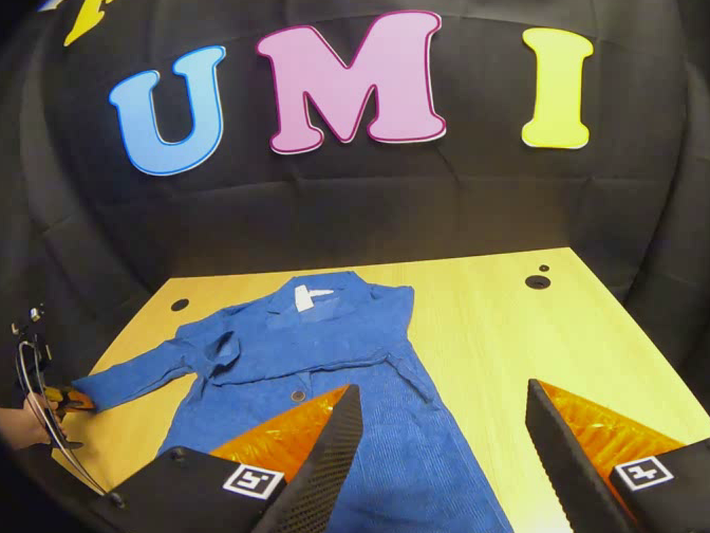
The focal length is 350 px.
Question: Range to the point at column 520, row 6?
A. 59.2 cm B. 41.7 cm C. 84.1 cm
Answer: B

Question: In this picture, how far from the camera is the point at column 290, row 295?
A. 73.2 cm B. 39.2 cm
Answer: A

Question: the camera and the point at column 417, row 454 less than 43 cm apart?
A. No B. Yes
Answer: B

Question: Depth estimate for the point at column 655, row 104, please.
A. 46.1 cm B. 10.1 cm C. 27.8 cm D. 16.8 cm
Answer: A

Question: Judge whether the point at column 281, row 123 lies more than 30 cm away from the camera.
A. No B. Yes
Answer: B

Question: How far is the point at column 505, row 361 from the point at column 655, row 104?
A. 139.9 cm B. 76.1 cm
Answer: B

